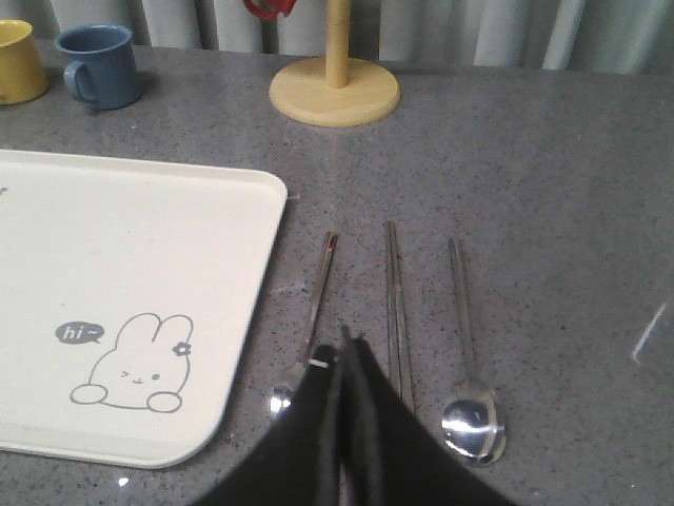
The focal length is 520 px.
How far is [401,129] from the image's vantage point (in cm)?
54.3

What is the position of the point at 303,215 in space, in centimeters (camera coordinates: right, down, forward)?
(-2.5, -2.1, 44.0)

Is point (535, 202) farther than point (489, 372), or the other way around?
point (535, 202)

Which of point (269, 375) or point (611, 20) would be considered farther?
point (611, 20)

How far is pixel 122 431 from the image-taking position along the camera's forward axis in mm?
298

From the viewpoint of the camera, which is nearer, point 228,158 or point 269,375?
point 269,375

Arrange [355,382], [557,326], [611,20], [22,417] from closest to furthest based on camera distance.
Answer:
1. [355,382]
2. [22,417]
3. [557,326]
4. [611,20]

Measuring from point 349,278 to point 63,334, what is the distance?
7.77 inches

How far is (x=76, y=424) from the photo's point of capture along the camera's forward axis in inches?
11.87

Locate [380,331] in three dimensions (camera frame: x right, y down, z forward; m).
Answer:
(0.032, 0.062, 0.352)

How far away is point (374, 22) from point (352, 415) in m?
0.632

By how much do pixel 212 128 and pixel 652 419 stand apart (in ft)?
1.476

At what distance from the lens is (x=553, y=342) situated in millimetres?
348

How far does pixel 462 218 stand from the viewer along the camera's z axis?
43.9cm

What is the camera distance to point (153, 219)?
16.96 inches

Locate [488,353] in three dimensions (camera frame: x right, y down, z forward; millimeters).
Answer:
(101, 74, 341)

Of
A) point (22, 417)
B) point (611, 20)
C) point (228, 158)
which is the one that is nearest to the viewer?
point (22, 417)

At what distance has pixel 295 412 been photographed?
84 millimetres

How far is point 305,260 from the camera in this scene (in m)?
0.401

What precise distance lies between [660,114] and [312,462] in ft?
2.099

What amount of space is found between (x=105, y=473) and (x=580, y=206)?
408mm

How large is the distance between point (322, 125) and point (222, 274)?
227 mm

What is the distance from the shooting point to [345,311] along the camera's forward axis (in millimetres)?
365
